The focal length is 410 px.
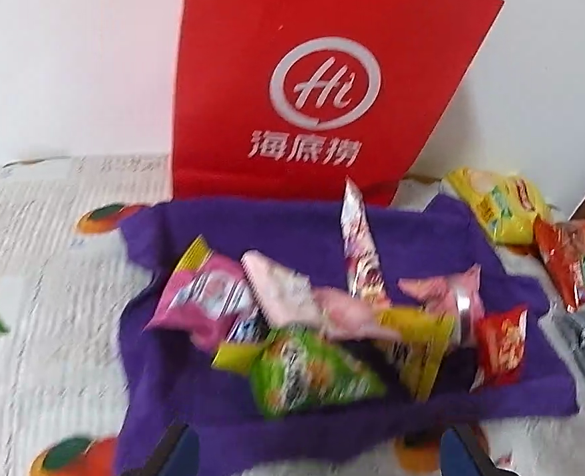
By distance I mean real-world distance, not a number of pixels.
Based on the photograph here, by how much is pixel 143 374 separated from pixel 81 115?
32.1 cm

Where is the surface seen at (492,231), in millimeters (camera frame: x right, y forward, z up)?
(226, 430, 15)

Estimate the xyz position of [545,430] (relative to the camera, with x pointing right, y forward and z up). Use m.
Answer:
(0.221, 0.276, -0.157)

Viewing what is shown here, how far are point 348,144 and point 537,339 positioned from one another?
245mm

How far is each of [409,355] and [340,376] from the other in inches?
2.58

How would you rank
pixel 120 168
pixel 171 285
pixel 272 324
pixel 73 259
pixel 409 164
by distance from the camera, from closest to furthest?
1. pixel 272 324
2. pixel 171 285
3. pixel 73 259
4. pixel 409 164
5. pixel 120 168

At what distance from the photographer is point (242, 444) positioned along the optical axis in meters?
0.205

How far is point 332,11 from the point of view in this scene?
0.835 feet

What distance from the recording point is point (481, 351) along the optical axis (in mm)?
287

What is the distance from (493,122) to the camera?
498mm

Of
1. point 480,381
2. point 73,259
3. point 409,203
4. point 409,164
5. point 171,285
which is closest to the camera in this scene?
point 171,285

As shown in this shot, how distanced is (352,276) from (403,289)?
52mm

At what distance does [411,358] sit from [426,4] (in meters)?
0.260

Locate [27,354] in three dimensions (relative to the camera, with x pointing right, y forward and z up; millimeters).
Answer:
(-195, 245, -73)

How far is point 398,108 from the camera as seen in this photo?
0.328 metres

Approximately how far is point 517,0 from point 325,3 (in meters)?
0.292

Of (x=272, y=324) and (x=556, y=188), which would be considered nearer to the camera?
(x=272, y=324)

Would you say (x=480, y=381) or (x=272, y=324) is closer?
(x=272, y=324)

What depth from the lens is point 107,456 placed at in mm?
207

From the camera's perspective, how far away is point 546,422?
28.2 cm

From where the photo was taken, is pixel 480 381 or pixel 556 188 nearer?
pixel 480 381

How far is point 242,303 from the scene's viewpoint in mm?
235

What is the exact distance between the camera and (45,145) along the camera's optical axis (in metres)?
0.411
